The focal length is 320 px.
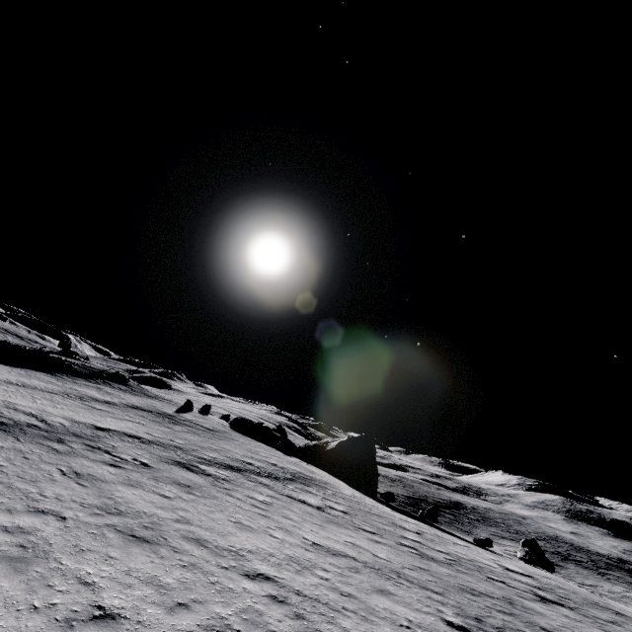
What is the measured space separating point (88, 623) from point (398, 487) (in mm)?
75537

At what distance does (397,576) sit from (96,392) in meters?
34.6

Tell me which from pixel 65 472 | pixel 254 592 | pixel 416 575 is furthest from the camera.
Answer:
pixel 416 575

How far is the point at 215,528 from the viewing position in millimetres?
10141

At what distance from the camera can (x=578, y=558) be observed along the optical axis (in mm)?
53344

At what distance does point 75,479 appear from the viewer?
10.4m

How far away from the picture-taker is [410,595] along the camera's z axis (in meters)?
9.86

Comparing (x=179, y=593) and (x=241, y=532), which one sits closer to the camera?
(x=179, y=593)

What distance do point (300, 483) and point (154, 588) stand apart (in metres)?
16.7

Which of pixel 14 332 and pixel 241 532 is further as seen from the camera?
pixel 14 332

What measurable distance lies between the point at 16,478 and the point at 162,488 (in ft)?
15.0

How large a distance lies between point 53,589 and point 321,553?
8.01m

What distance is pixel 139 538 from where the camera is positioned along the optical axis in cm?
805

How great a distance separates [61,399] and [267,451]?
58.3 feet

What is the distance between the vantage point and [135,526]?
8578 mm

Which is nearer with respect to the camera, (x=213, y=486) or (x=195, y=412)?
(x=213, y=486)

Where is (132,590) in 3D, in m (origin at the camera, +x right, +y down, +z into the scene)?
(-3.54, 5.30, 6.11)

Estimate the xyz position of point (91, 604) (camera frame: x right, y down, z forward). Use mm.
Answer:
(-3852, 4952, 5418)

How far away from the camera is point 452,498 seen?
74.6 meters

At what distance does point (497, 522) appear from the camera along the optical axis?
6262cm

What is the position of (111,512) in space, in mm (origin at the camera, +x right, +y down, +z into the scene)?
(-5806, 5554, 8953)

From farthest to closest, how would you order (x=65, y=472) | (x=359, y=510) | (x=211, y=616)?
(x=359, y=510)
(x=65, y=472)
(x=211, y=616)

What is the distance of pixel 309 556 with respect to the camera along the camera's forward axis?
34.0 feet
